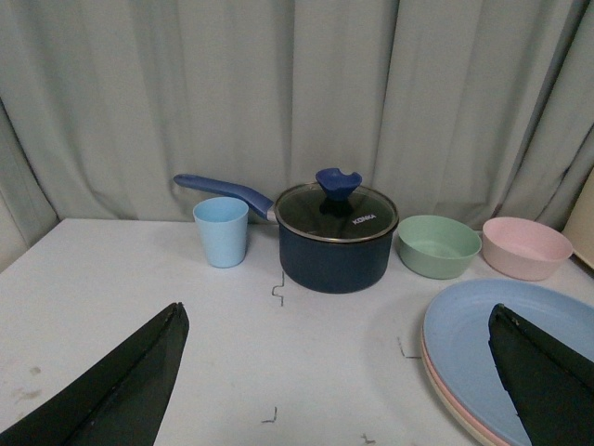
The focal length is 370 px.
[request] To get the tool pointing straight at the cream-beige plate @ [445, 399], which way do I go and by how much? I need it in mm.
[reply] 129 millimeters to the right, 238 millimeters down
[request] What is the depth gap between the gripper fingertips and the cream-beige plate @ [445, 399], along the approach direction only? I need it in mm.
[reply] Approx. 139 millimeters
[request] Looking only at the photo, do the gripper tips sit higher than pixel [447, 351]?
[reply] Yes
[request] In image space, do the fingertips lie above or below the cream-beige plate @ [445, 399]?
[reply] Above
